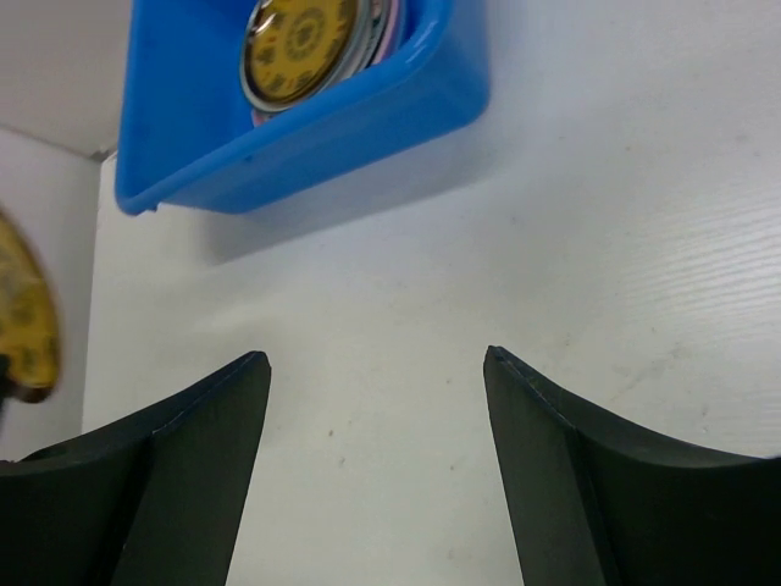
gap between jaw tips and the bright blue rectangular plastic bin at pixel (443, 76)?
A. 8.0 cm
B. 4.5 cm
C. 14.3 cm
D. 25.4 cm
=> D
